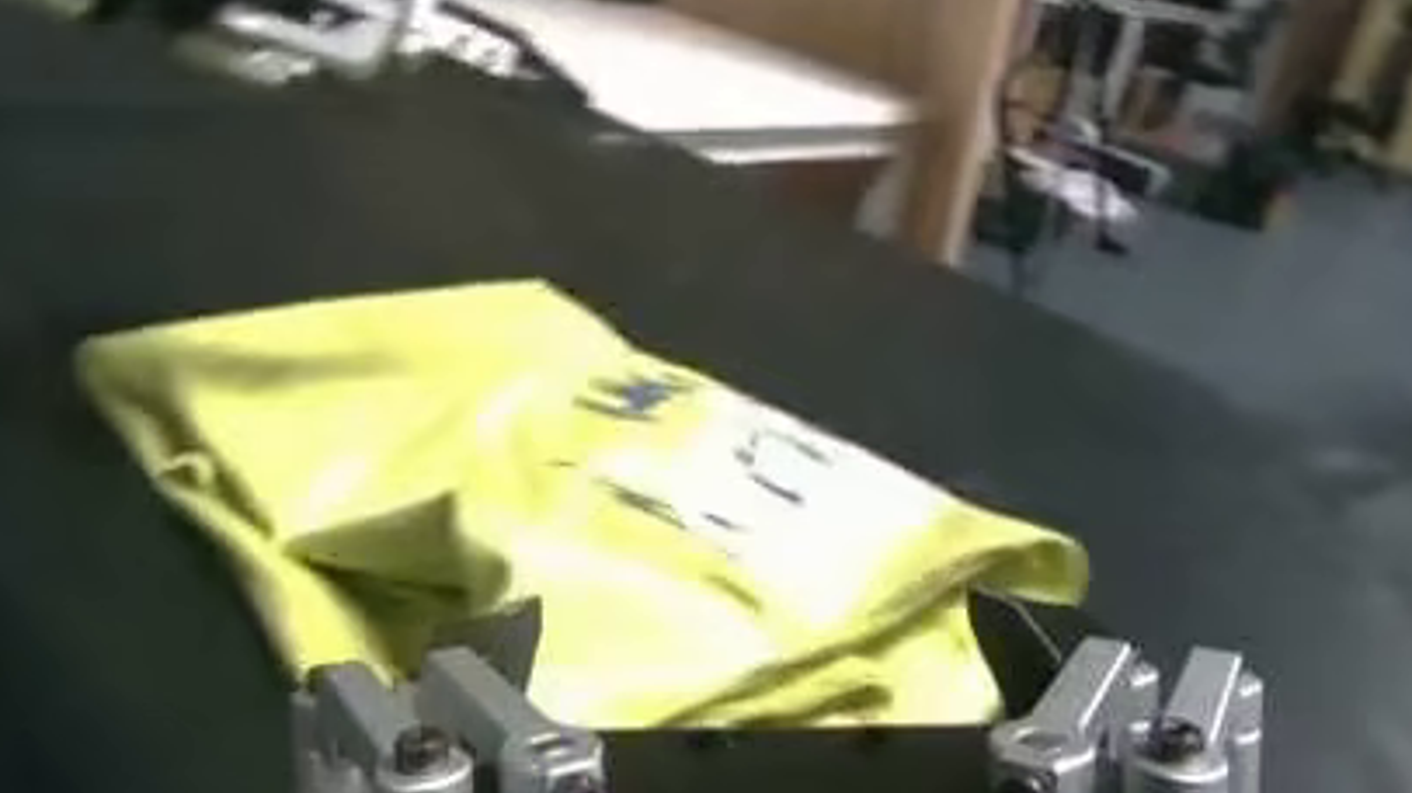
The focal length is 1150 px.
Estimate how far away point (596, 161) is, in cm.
82.8
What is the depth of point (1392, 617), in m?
0.44
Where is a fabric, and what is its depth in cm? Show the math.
Pixel: (439, 460)
Endpoints: (111, 420), (1075, 599)
Apparent size = √((1075 - 111)² + (599 - 420)²) = 980 px
Actual size ≈ 31.0 cm
Distance from the camera = focal length · actual size / apparent size = 1150 · 31.0 / 980 = 36.4 cm
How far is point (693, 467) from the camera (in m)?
0.37
